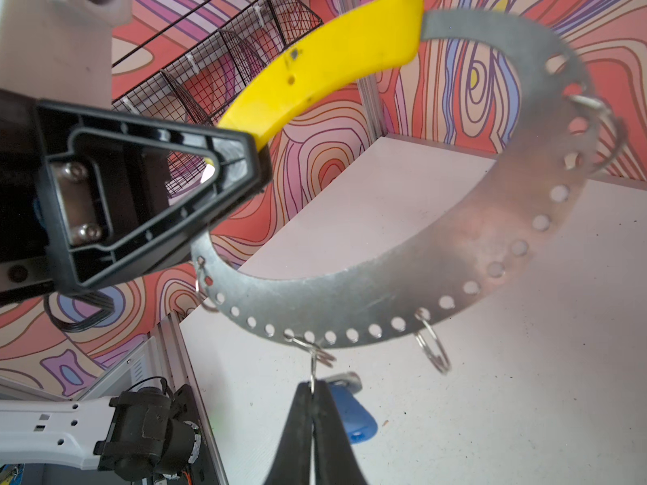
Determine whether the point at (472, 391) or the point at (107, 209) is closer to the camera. The point at (107, 209).
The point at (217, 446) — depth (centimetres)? 41.4 cm.
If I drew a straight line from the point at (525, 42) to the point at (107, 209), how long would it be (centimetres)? 14.0 cm.
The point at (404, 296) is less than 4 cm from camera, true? No.
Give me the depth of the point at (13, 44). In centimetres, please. 9.7 cm.
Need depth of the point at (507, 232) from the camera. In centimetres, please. 8.0 cm.
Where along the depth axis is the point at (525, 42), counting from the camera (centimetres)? 7.1 cm.
